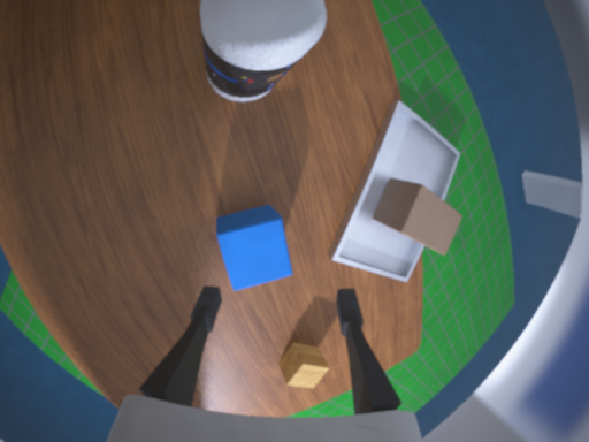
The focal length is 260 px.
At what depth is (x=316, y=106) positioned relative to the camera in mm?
205

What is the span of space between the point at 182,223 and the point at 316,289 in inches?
5.66

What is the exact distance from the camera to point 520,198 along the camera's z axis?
1605mm

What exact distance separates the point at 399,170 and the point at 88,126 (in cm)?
29.1

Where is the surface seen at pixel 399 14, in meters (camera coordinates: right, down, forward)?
(0.114, -0.225, 0.199)

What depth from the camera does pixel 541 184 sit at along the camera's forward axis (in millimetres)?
1381

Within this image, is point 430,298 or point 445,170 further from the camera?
point 430,298

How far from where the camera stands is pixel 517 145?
1.435 meters

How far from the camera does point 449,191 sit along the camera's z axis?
0.275 m

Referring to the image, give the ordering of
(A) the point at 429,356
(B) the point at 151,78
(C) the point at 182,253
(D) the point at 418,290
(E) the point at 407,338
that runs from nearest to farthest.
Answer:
(B) the point at 151,78 → (C) the point at 182,253 → (D) the point at 418,290 → (E) the point at 407,338 → (A) the point at 429,356

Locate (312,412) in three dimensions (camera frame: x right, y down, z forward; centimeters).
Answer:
(2.7, 29.3, 31.7)

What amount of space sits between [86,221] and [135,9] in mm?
188

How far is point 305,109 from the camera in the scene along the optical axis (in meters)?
0.203

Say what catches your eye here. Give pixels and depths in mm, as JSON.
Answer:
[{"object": "block", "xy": [253, 246], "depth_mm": 173}, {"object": "cube", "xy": [303, 366], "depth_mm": 231}, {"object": "bottle", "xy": [257, 42], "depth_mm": 86}, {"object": "box", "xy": [418, 214], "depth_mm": 203}, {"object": "tray", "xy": [399, 160], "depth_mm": 239}]

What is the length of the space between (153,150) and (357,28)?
0.215 m

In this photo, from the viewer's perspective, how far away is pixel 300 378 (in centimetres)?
23.6

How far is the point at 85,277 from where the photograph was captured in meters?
0.180

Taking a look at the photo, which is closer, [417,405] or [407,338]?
[407,338]
